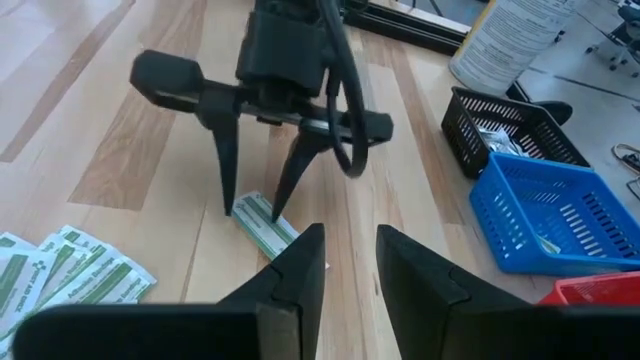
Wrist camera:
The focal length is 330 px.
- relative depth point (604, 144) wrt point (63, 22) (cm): 246.0
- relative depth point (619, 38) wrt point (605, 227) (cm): 413.6
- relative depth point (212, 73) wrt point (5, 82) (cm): 8.9
